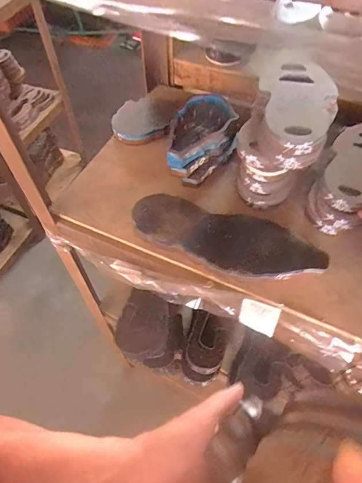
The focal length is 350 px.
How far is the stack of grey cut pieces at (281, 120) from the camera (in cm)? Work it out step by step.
Edges: (311, 61), (255, 207)
Physical size ≈ 24.2 cm
Size in pixels = √((311 − 255)² + (207 − 61)²) = 156 px
Depth = focal length × physical size / size in pixels = 350 × 24.2 / 156 = 54.3 cm
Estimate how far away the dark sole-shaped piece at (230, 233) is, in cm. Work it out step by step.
Edges: (131, 216), (328, 267)
Physical size ≈ 29.8 cm
Size in pixels = √((328 − 131)² + (267 − 216)²) = 203 px
Depth = focal length × physical size / size in pixels = 350 × 29.8 / 203 = 51.4 cm
